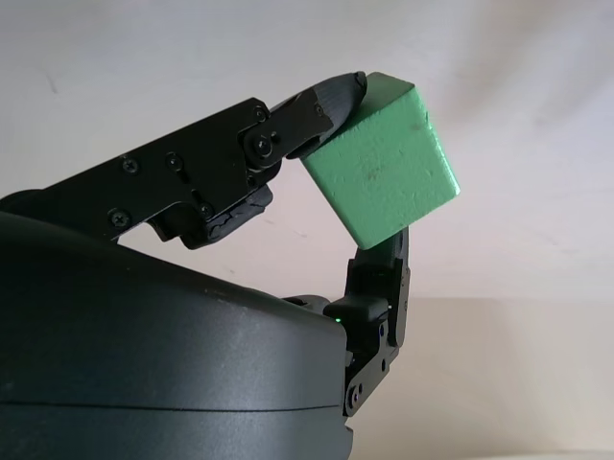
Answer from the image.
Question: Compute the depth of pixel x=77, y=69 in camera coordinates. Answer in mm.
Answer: 256 mm

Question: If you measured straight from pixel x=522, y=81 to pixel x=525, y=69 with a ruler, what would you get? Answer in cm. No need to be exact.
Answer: 1 cm

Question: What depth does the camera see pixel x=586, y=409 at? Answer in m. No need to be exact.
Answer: 0.65 m

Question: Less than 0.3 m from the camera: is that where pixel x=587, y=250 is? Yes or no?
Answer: no

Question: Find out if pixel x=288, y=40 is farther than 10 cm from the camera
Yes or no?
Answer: yes

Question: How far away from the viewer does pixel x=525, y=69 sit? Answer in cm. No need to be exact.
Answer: 28 cm

